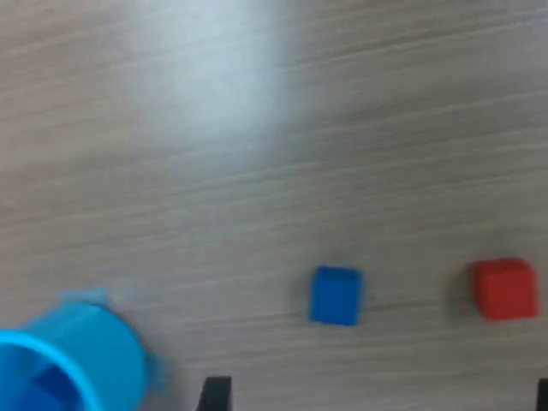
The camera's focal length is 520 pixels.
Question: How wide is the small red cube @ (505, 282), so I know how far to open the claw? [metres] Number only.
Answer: 0.030

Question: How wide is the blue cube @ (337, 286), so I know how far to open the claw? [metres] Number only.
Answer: 0.026

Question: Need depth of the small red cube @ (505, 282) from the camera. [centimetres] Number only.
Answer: 26.5

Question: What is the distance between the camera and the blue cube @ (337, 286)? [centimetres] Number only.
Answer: 27.7

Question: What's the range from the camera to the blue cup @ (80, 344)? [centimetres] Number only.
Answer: 27.0

